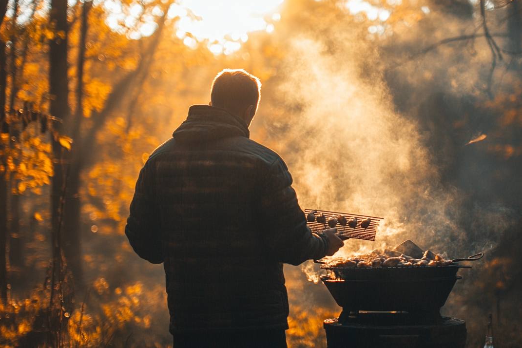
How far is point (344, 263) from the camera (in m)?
4.56
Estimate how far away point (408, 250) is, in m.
4.99
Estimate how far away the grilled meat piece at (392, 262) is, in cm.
441.8
